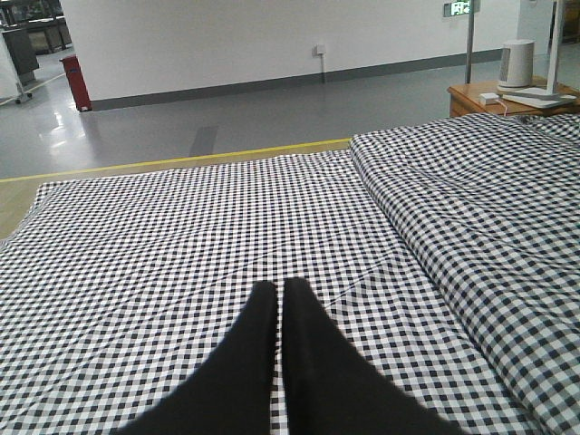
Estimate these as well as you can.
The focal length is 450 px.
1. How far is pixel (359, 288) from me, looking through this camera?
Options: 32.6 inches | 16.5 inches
32.6 inches
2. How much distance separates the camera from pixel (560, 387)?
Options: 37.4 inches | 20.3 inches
20.3 inches
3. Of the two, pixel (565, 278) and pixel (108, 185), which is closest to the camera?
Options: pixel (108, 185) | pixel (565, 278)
pixel (565, 278)
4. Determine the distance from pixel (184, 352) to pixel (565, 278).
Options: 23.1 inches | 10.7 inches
23.1 inches
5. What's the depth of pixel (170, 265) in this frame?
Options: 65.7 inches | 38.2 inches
38.2 inches
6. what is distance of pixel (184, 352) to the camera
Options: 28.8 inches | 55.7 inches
28.8 inches
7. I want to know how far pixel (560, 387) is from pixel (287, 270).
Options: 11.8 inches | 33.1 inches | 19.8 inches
19.8 inches
